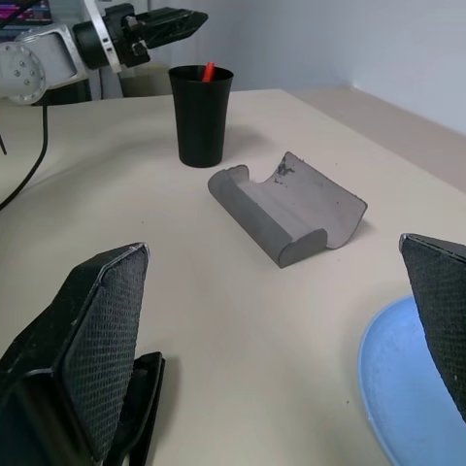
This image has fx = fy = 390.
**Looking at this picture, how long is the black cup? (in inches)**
close to 5.4 in

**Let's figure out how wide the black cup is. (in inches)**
My estimate is 2.6 in.

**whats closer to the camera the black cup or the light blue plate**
The light blue plate is the nearer one.

